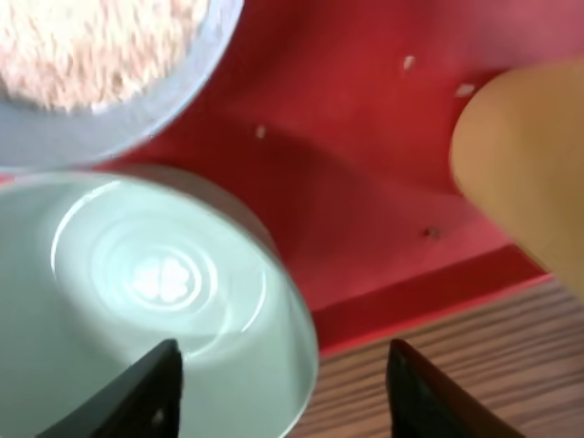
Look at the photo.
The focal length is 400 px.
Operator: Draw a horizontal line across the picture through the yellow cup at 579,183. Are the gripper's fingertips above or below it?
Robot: In the picture, the gripper's fingertips are below the yellow cup at 579,183.
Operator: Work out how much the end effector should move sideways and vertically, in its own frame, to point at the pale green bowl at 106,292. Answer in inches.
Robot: The in-plane displacement from the gripper axis to the pale green bowl at 106,292 amounts to 2.9 inches left and 1.1 inches down.
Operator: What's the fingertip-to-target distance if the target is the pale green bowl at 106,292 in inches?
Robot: 4.0 inches.
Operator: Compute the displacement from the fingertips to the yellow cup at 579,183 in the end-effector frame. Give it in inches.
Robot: Move 2.5 inches right, 1.7 inches up and 0.4 inches forward.
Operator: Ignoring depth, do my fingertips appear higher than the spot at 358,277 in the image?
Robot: No.
